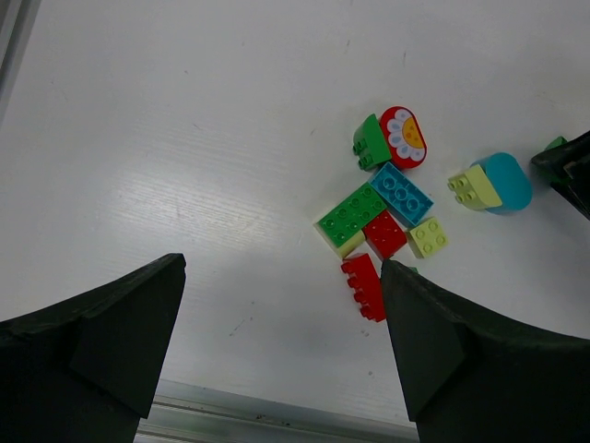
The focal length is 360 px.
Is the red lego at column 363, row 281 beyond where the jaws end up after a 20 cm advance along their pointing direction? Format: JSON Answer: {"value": false}
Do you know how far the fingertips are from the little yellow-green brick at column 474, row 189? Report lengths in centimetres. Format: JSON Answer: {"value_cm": 28.5}
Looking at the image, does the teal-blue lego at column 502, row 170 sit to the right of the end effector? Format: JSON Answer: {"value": true}
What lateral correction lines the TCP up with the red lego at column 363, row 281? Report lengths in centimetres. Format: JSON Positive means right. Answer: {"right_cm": 7.0}
